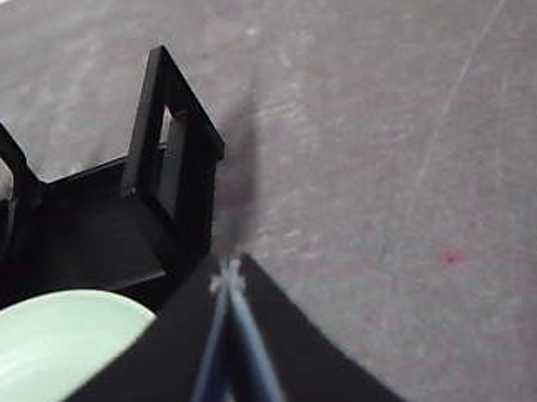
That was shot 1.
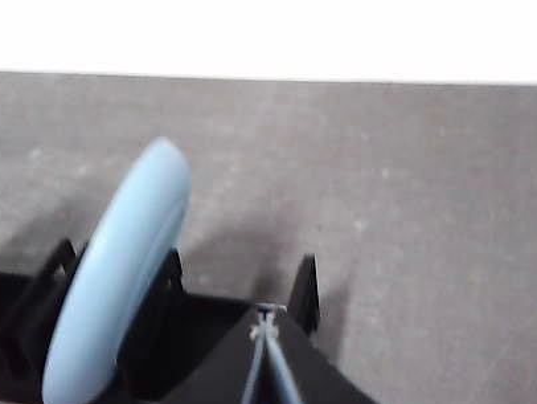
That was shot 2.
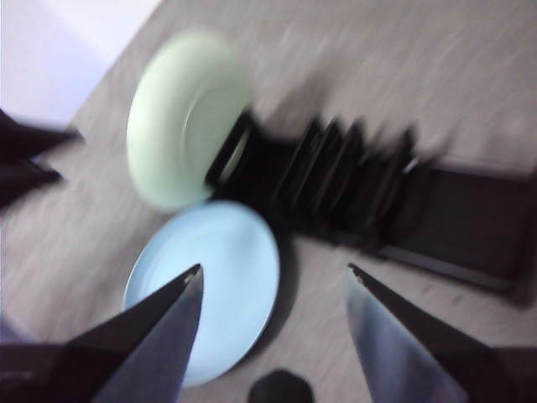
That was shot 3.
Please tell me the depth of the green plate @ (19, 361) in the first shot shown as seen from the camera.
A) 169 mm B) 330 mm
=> B
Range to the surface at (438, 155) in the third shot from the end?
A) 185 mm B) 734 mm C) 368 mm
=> C
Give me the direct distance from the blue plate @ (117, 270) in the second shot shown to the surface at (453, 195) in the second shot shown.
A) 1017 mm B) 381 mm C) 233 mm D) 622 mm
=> B
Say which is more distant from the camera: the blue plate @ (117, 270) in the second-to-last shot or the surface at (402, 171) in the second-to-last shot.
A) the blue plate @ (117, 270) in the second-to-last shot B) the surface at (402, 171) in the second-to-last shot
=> B
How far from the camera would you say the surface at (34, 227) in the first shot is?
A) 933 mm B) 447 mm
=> B
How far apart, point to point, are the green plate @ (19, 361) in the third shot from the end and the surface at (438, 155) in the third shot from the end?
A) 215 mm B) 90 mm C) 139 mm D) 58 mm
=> A
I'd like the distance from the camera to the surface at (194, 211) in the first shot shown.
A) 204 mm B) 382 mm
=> B
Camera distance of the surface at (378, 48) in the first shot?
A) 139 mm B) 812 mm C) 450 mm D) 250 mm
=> C
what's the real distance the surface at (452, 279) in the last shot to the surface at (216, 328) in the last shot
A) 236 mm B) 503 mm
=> A
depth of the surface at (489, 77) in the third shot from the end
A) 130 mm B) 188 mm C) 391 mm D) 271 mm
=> C
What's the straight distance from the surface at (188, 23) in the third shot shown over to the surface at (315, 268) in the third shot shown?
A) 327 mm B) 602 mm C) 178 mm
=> B
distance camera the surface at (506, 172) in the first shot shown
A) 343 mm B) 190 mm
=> A
